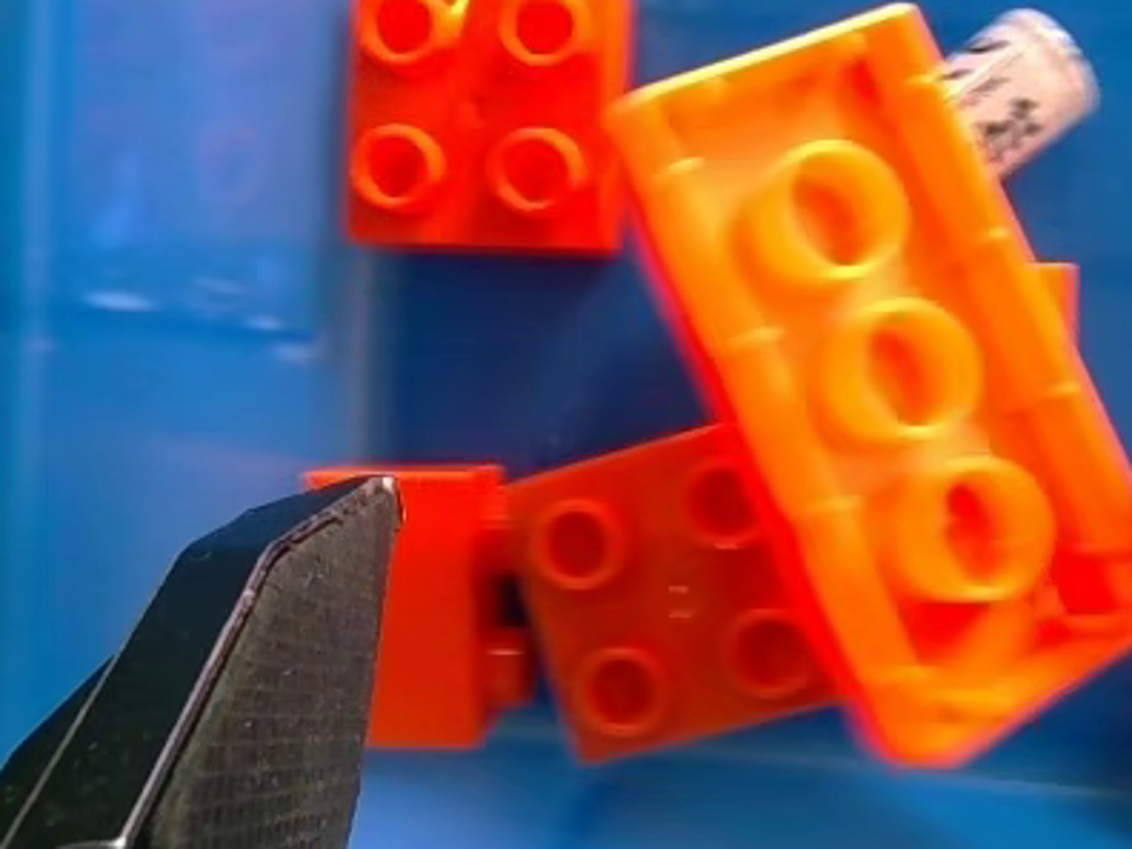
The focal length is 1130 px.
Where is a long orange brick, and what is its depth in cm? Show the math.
Pixel: (896, 378)
Edges: (758, 52), (1048, 705)
Size in pixels = √((1048 - 758)² + (705 - 52)²) = 714 px
True size ≈ 6.7 cm
Depth = focal length · true size / size in pixels = 1130 · 6.7 / 714 = 10.6 cm
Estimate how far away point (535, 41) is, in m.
0.134
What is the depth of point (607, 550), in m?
0.127
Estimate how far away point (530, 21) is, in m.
0.134
